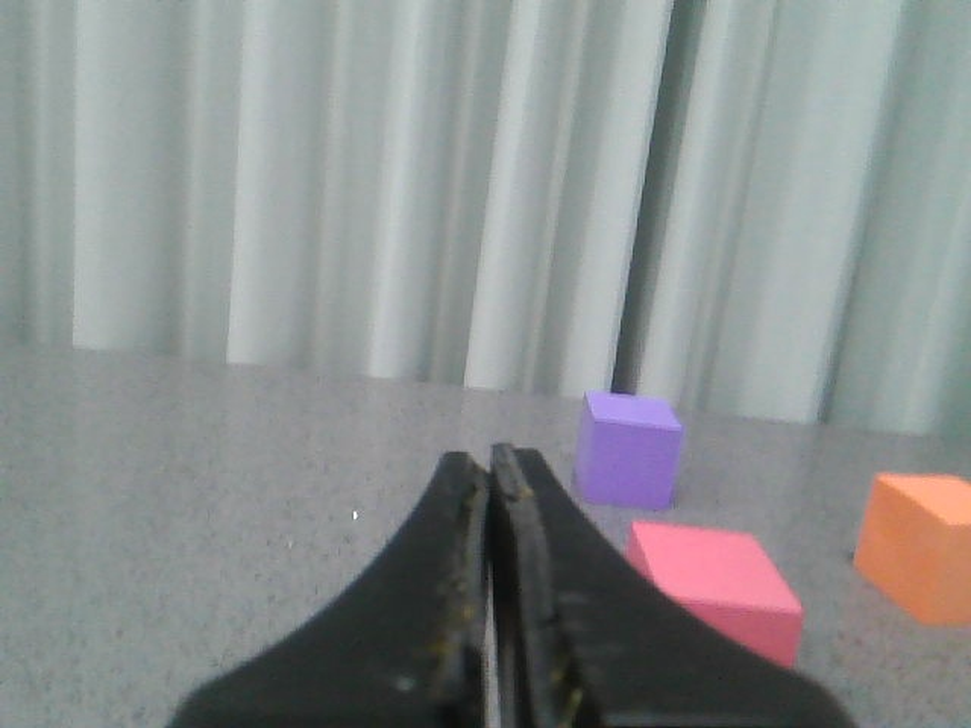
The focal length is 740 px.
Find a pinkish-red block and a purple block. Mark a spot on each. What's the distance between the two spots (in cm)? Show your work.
Pinkish-red block: pixel (719, 575), depth ~ 32.0 cm
Purple block: pixel (628, 448), depth ~ 50.7 cm
Offset across the image ~ 2.5 cm
Depth offset = 50.7 - 32.0 = 18.7 cm
Total distance = sqrt(offset across the image**2 + depth offset**2) = sqrt(2.5**2 + 18.7**2) = 18.9 cm
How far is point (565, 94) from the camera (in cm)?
69.7
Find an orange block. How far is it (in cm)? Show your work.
Location: (915, 534)
Edges: (912, 475), (912, 615)
Span in pixels = 615 - 475 = 140 px
Actual span ~ 8.0 cm
Depth = focal length * actual span / span in pixels = 740 * 8.0 / 140 = 42.3 cm
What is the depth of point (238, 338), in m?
0.73
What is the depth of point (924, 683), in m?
0.36
